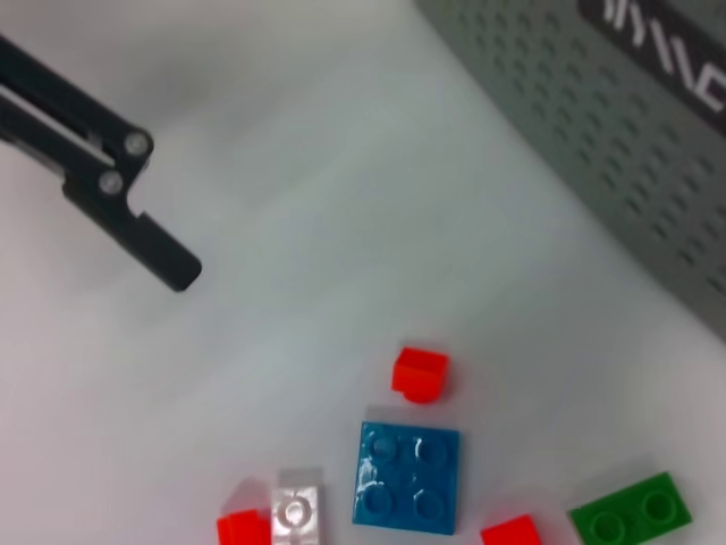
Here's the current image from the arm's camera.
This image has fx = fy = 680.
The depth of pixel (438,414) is 22.3 cm.
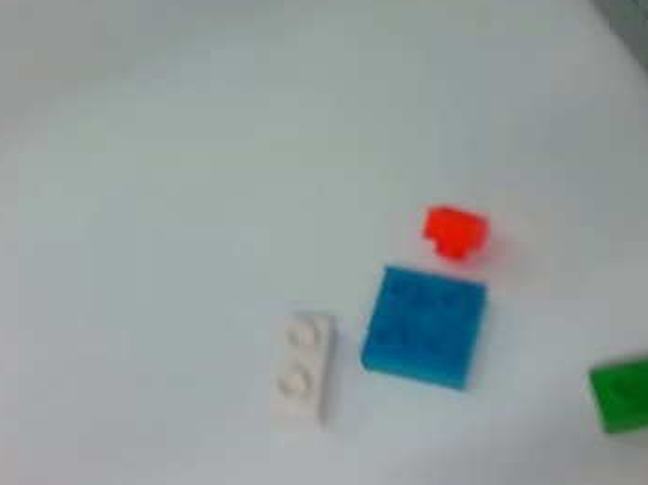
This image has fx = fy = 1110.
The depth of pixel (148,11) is 42.6 cm.
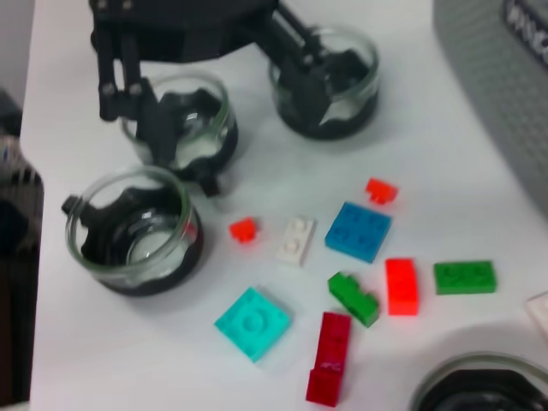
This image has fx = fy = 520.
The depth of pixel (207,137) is 33.3 cm.
